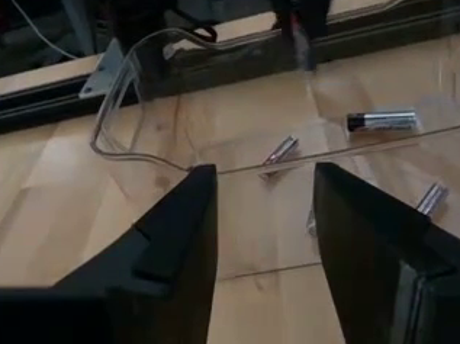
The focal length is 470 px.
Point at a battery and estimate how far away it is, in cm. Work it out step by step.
Location: (380, 121)
Opposite edges: (347, 123), (416, 119)
Size in pixels = √((416 − 347)² + (123 − 119)²) = 69 px
Actual size ≈ 5.0 cm
Distance from the camera = focal length × actual size ÷ size in pixels = 470 × 5.0 ÷ 69 = 34.1 cm
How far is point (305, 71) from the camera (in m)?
0.475
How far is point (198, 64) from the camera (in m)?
0.498
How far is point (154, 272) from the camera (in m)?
0.060
